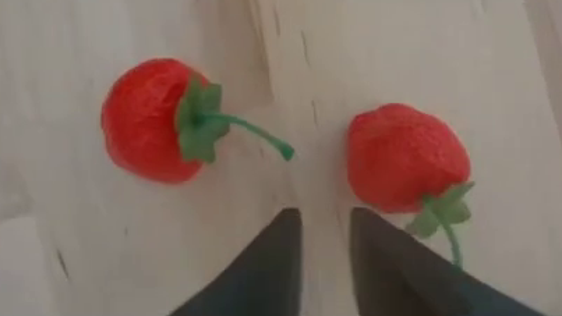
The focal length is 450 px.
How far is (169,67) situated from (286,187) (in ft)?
0.204

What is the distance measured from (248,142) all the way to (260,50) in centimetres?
3.5

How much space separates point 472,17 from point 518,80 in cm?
3.2

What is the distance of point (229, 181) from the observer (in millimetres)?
169

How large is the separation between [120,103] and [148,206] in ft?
0.151

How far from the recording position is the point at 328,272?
171 mm

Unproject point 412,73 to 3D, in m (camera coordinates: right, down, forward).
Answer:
(0.052, -0.034, 0.177)

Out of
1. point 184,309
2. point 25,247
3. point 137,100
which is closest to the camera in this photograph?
point 184,309

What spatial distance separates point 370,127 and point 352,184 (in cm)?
2.0

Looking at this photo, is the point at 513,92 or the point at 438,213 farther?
the point at 513,92

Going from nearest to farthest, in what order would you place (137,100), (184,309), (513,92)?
(184,309), (137,100), (513,92)

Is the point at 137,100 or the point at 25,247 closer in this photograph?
the point at 137,100

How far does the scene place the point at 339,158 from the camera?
0.173 metres

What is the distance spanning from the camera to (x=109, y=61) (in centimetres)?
16.6

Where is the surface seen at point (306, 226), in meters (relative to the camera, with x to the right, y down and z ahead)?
(0.010, 0.026, 0.171)

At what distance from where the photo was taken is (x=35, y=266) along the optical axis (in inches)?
6.32

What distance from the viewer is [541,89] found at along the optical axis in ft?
0.599

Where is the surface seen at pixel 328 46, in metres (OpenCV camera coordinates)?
(0.018, -0.043, 0.174)

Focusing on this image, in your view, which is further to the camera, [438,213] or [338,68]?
[338,68]

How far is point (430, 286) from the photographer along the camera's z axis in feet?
0.219

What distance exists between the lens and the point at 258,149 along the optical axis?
170mm

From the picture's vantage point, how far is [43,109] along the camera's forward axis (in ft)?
0.534
